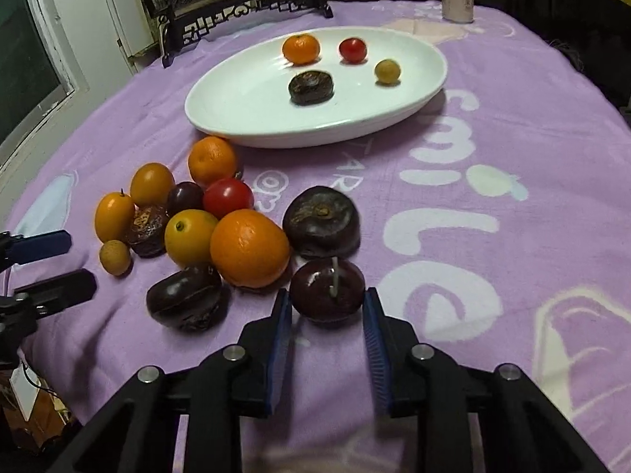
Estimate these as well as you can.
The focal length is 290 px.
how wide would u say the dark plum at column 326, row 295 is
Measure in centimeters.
3.1 centimeters, roughly.
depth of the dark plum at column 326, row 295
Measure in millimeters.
The camera is 112 millimeters from the dark plum at column 326, row 295.
